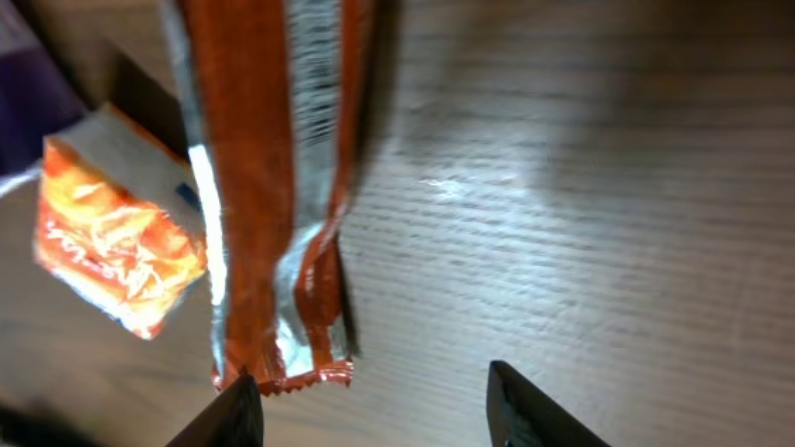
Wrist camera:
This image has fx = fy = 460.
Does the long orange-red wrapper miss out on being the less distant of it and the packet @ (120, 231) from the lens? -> no
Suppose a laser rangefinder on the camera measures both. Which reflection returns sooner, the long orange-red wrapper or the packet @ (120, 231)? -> the long orange-red wrapper
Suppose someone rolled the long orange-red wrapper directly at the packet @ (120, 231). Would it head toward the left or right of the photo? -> left
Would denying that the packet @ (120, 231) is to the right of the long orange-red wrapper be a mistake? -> no
